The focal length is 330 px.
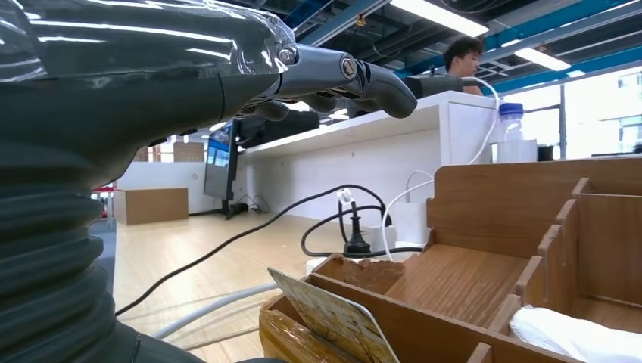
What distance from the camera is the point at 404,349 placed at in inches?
4.92

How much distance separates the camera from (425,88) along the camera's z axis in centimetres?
45.4
